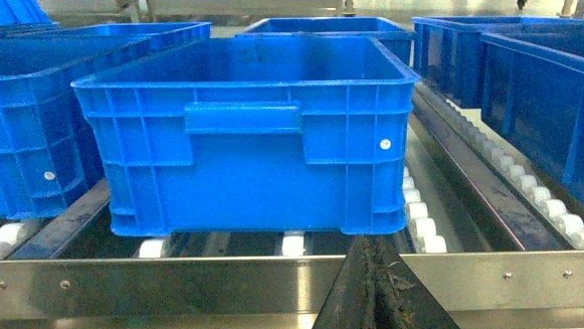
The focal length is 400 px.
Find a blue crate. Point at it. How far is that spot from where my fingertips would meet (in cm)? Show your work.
Where the fingertips would meet: at (362, 250), depth: about 10.1 cm
Blue crate: at (242, 138), depth: about 37.6 cm
Forward = object depth - fingertip depth = 37.6 - 10.1 = 27.5 cm
Right of the fingertips: about -8.7 cm
Down from the fingertips: about -4.2 cm
Distance = sqrt(forward^2 + right^2 + down^2) = sqrt(27.5^2 + (-8.7)^2 + (-4.2)^2) = 29.1 cm
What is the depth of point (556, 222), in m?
0.475
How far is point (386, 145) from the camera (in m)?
0.383
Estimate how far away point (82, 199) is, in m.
0.459
